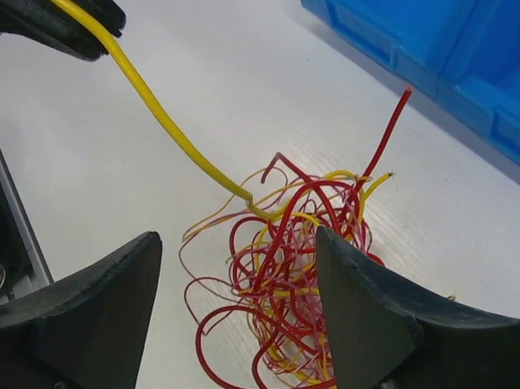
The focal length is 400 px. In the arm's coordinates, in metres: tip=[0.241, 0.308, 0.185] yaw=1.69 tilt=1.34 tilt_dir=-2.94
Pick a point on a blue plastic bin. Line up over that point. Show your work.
Blue plastic bin: at (468, 19)
Spot straight below the gripper: (319, 303)
Gap right in the image ≈ 0.117 m
Gap up in the image ≈ 0.136 m
Image right, in the arm's axes = (cos(yaw), sin(yaw)) = (cos(1.69), sin(1.69)) = (-0.119, 0.993)
Image up, in the arm's axes = (-sin(yaw), cos(yaw)) = (-0.993, -0.119)
Move = gap right × image right + gap up × image up = 0.117 × (-0.119, 0.993) + 0.136 × (-0.993, -0.119) = (-0.149, 0.100) m
Target = tip + move = (0.241, 0.308) + (-0.149, 0.100) = (0.092, 0.408) m
Length of the move = √((-0.149)² + 0.100²) = 0.179 m
Lined up to begin with (within 0.02 m)? 0.179 ≥ 0.02, so no
